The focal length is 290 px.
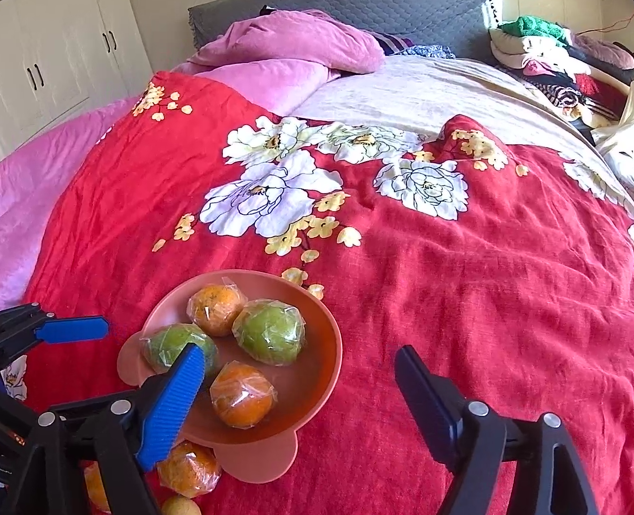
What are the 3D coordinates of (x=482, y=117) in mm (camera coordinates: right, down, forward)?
(356, -301, 489)

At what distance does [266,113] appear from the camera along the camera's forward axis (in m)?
0.456

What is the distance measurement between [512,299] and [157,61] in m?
2.962

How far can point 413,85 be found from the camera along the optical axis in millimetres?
690

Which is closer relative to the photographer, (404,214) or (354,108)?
(404,214)

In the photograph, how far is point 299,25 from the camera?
25.24 inches

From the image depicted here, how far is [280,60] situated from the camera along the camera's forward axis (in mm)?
601

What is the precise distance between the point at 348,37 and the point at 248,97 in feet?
1.667

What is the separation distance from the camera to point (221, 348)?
191 mm

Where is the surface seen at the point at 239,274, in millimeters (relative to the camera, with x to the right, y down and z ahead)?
(-62, 13, 228)

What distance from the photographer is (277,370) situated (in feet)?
0.591

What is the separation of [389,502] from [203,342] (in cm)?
14.8

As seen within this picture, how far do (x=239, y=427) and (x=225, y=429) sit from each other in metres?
0.012

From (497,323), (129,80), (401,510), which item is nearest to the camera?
(401,510)

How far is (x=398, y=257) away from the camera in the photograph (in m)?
0.219

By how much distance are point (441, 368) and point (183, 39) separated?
8.807 ft

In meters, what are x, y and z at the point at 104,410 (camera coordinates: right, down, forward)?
(-0.063, 0.045, 0.060)

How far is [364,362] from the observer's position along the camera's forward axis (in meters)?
0.176

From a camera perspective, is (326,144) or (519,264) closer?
(519,264)

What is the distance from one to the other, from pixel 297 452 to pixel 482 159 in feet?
1.110

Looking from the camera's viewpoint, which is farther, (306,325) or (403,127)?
(403,127)

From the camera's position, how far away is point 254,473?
0.383 feet

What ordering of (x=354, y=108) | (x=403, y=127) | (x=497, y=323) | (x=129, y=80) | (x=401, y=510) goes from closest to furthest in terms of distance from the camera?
(x=401, y=510) → (x=497, y=323) → (x=403, y=127) → (x=354, y=108) → (x=129, y=80)
